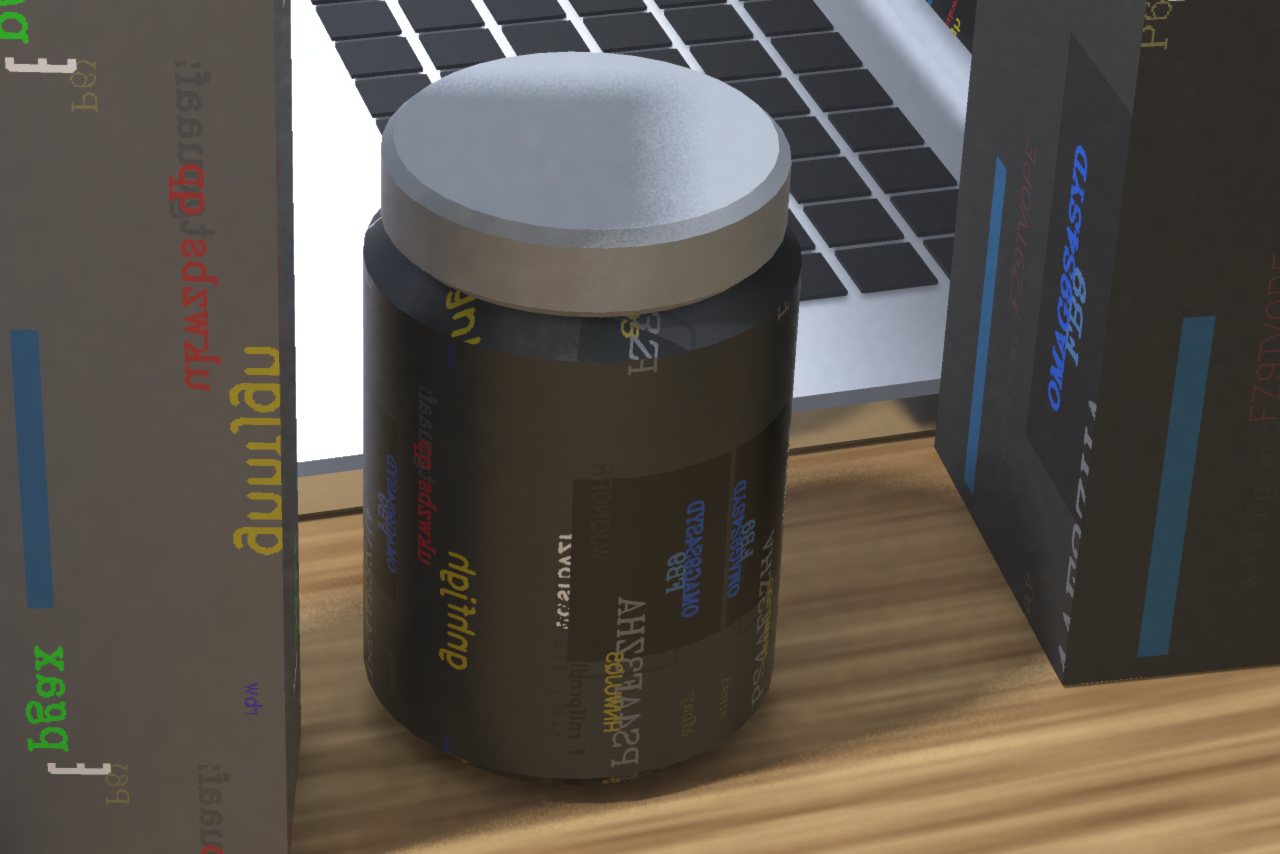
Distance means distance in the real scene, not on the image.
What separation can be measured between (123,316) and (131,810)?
8.9 centimetres

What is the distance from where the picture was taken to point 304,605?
634 millimetres

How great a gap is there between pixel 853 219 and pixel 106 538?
9.55 inches

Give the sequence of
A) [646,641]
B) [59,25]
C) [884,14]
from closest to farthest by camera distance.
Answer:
[59,25] → [646,641] → [884,14]

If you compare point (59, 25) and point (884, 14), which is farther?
point (884, 14)

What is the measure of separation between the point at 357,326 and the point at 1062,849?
0.610 feet

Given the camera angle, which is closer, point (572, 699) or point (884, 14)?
point (572, 699)

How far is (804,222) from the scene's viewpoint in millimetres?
736

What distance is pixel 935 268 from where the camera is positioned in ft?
2.37

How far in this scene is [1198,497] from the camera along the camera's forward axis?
0.61 meters

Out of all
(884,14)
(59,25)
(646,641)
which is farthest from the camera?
(884,14)

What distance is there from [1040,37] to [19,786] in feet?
0.68

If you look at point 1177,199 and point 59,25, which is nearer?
point 59,25

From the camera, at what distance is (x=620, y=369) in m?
0.55

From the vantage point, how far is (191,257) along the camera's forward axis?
0.51 metres

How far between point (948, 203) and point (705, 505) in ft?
0.64

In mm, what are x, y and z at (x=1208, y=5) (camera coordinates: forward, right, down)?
(556, 87, -65)

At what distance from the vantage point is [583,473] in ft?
1.82

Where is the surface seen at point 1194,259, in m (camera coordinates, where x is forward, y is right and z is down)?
(0.581, 0.089, -0.027)

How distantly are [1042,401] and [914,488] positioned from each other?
0.06m

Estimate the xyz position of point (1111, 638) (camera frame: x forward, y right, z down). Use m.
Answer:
(0.618, 0.081, 0.036)

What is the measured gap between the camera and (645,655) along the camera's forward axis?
0.57 meters

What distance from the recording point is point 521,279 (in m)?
0.54
